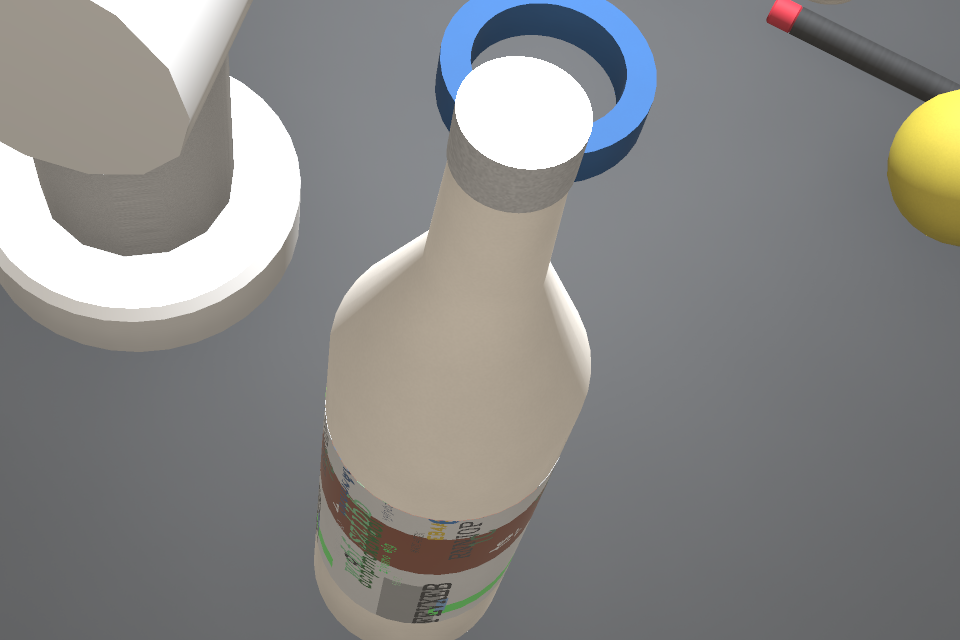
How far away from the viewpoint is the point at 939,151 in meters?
0.619

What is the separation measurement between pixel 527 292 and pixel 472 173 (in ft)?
0.169

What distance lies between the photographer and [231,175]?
0.585m

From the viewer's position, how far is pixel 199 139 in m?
0.520

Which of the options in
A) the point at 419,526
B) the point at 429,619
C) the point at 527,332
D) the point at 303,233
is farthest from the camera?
the point at 303,233

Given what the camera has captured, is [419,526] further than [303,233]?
No

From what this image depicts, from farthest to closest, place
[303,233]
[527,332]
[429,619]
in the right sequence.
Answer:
[303,233]
[429,619]
[527,332]

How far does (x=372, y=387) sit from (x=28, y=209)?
0.863 feet

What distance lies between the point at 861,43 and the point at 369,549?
0.405 meters

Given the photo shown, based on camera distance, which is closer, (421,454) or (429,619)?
(421,454)

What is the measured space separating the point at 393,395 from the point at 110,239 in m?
0.234

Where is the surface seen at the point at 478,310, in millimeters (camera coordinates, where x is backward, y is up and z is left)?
(-340, 2, 0)

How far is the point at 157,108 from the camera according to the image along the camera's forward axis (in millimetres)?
437

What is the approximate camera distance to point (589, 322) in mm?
621

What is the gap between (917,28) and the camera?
0.732 m

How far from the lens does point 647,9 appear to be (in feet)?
2.342

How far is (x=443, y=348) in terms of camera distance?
13.81 inches

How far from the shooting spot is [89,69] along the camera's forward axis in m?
0.428

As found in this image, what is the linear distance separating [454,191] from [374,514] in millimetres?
145

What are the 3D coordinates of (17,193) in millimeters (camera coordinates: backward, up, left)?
(-574, 53, 193)

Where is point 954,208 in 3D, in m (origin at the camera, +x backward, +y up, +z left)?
(-0.621, 0.051, -0.215)

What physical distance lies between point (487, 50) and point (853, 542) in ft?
0.970
